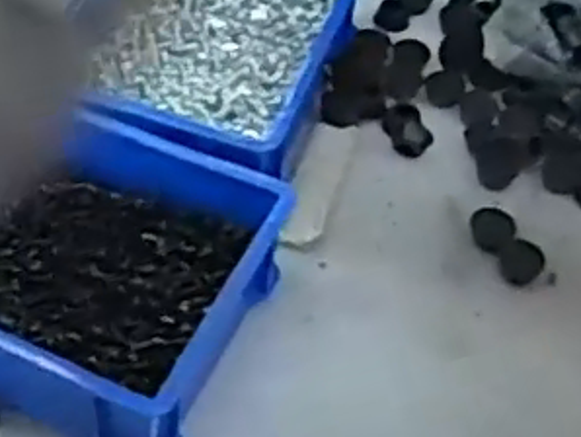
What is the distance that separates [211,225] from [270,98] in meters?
0.078

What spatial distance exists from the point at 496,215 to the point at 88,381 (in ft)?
0.842

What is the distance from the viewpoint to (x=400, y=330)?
547 millimetres

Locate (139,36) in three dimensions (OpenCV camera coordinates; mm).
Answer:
(-89, -107, 640)

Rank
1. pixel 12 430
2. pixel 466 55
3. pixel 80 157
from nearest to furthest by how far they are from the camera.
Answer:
pixel 12 430 → pixel 80 157 → pixel 466 55

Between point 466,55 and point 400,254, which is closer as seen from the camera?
point 400,254

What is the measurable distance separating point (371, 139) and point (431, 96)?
0.054 m

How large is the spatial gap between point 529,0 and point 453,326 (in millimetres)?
218

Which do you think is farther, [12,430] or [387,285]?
[387,285]

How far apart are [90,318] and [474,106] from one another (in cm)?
27.9

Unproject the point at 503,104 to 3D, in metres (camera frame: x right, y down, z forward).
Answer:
(0.128, -0.069, 0.656)

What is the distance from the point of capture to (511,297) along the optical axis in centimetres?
57.5

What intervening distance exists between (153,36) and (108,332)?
21.2cm

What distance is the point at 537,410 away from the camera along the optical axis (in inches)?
20.81

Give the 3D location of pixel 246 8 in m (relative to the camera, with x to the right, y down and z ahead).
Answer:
(-0.027, -0.127, 0.659)

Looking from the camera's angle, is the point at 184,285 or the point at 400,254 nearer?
the point at 184,285

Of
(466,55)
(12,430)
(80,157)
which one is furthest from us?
(466,55)

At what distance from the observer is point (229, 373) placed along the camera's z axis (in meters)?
0.530

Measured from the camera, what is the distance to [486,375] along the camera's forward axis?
535mm

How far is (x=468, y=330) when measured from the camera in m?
0.550

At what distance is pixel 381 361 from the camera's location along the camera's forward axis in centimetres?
53.5

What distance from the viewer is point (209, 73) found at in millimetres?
612

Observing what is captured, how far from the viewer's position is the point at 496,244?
23.19 inches
